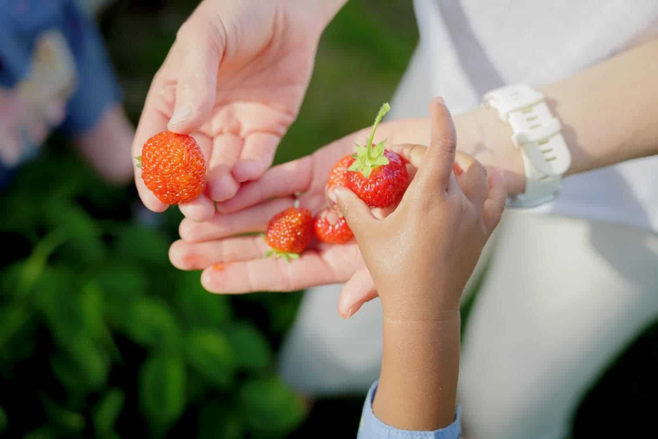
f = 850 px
(1) What's the spatial distance between the small strawberry at column 377, row 172 and the white wristwatch at column 533, row 141? Answer in millimetres.
Solution: 85 millimeters.
(2) Depth estimate for the white wristwatch at column 533, row 141, please. Answer in millimetres.
Solution: 431 millimeters.
(3) Identify whichever of point column 611, row 303 and the small strawberry at column 377, row 172 lies farther from the camera.
Solution: Point column 611, row 303.
(4) Point column 468, row 28 — depth? Answer in millimetres.
Solution: 457 millimeters.
(5) Could you estimate how far point column 223, row 106 is from the camera? Answer in millimetres.
Solution: 474 millimeters.
(6) how far point column 468, row 28 from point column 155, row 334
Answer in millimetres.
Solution: 282 millimeters.
(7) Looking at this photo, what's the depth of point column 155, row 334? Answer in millimetres.
Solution: 563 millimeters.
